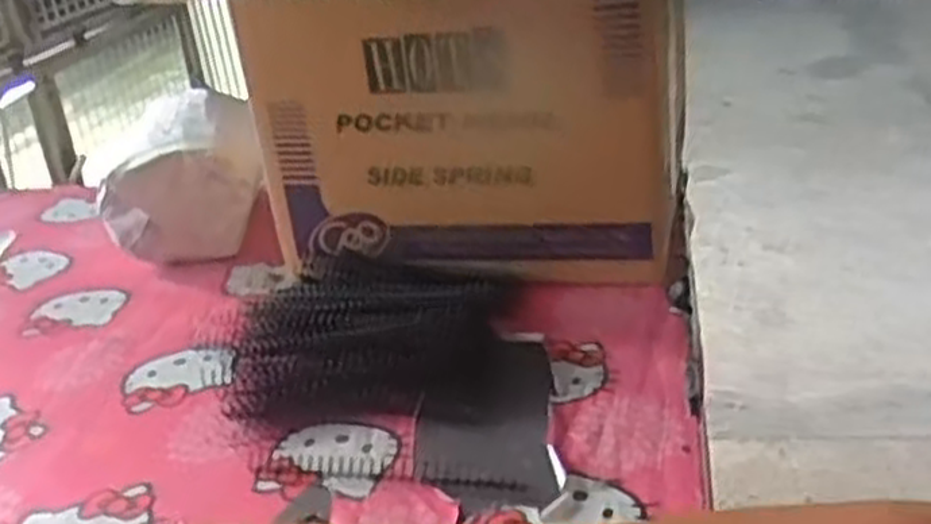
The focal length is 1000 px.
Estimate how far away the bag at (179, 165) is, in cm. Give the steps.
Endpoints: (187, 89), (187, 262)
True span ~ 15.7 cm
Apparent span = 262 - 89 = 173 px
Depth = focal length * true span / apparent span = 1000 * 15.7 / 173 = 90.8 cm
